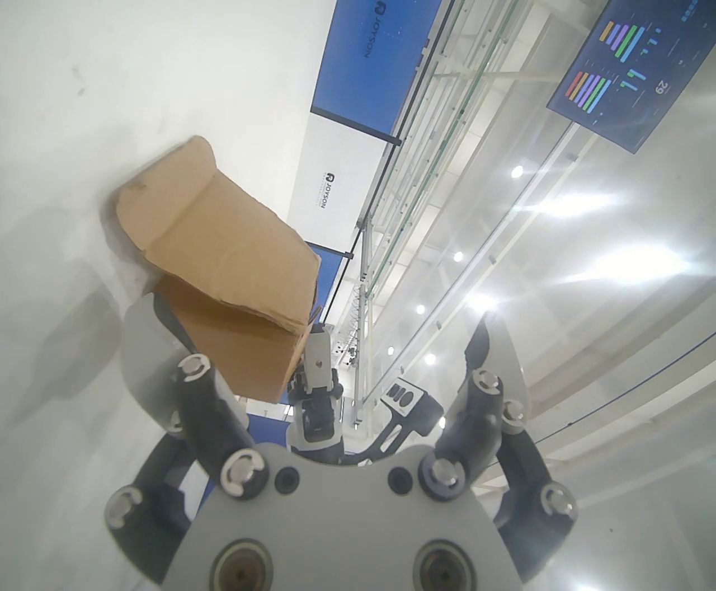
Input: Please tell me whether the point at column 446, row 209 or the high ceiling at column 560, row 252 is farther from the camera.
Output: the point at column 446, row 209
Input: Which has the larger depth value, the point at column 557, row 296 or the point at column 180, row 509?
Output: the point at column 557, row 296
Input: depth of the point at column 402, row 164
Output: around 5.42 metres
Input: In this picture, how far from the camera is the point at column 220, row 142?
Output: around 0.17 metres
